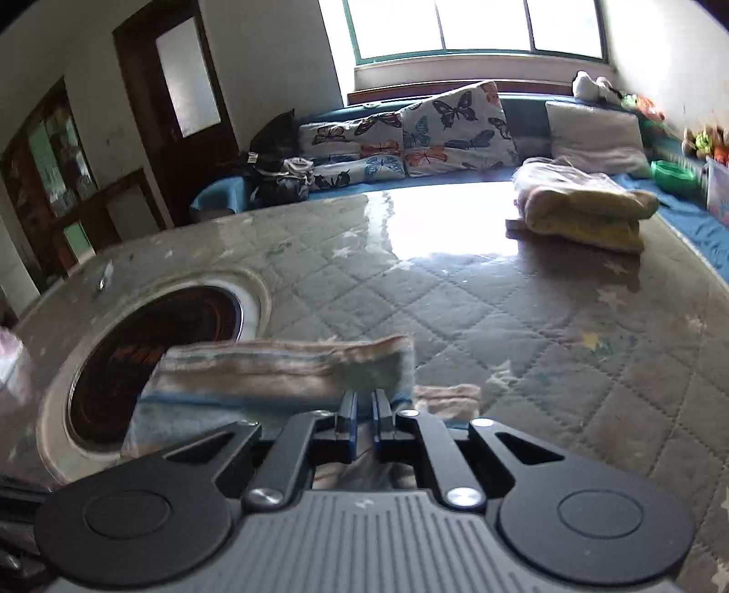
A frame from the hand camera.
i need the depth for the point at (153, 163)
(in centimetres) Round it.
Roughly 207 centimetres
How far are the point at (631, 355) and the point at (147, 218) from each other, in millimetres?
Roughly 3086 millimetres
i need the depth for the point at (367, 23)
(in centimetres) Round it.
Roughly 183 centimetres
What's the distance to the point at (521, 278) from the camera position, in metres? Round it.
Roughly 0.27 metres
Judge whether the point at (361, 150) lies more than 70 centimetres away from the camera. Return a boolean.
True
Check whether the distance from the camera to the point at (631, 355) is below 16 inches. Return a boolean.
True
